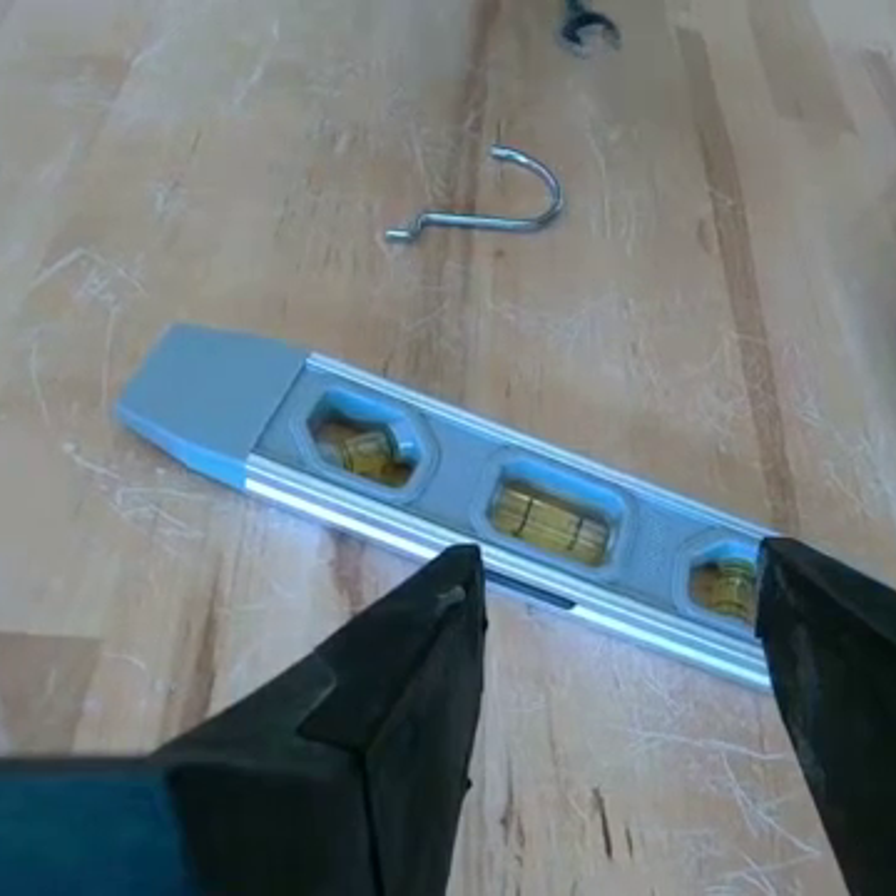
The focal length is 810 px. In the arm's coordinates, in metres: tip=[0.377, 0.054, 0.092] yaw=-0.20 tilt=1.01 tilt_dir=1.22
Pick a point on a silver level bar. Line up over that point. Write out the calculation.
Silver level bar: pixel (471, 499)
Where the gripper would land: (490, 765)
Error right in the picture ≈ -0.011 m
Error up in the picture ≈ 0.061 m
Picture right, in the arm's axes = (cos(yaw), sin(yaw)) = (cos(-0.20), sin(-0.20)) = (0.980, -0.199)
Picture up, in the arm's axes = (-sin(yaw), cos(yaw)) = (0.199, 0.980)
Move = error right * picture right + error up * picture up = -0.011 * (0.980, -0.199) + 0.061 * (0.199, 0.980) = (0.001, 0.062) m
New position = tip + move = (0.377, 0.054) + (0.001, 0.062) = (0.378, 0.116) m
Length of the move = sqrt(0.001^2 + 0.062^2) = 0.062 m
Lined up already (within 0.02 m)? 0.062 >= 0.02, so no
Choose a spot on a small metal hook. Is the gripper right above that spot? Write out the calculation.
Small metal hook: pixel (516, 225)
Where the gripper would land: (490, 765)
Error right in the picture ≈ -0.001 m
Error up in the picture ≈ 0.181 m
Picture right, in the arm's axes = (cos(yaw), sin(yaw)) = (cos(-0.20), sin(-0.20)) = (0.980, -0.199)
Picture up, in the arm's axes = (-sin(yaw), cos(yaw)) = (0.199, 0.980)
Move = error right * picture right + error up * picture up = -0.001 * (0.980, -0.199) + 0.181 * (0.199, 0.980) = (0.035, 0.178) m
New position = tip + move = (0.377, 0.054) + (0.035, 0.178) = (0.412, 0.232) m
Length of the move = sqrt(0.035^2 + 0.178^2) = 0.181 m
Lined up (within 0.02 m)? 0.181 >= 0.02, so no
